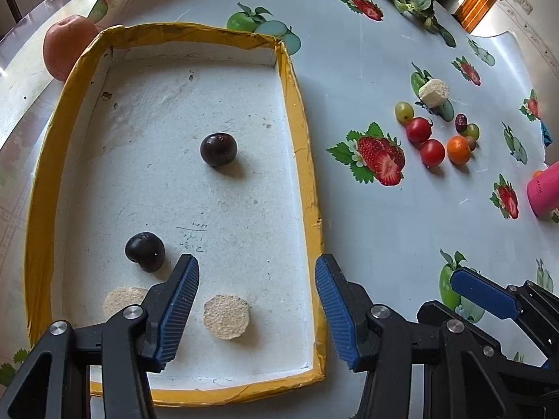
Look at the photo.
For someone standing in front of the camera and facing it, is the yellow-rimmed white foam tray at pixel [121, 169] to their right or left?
right
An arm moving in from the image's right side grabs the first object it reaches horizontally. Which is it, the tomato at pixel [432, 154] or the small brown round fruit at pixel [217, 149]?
the tomato
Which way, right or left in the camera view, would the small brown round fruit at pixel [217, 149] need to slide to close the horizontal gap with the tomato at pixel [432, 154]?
right
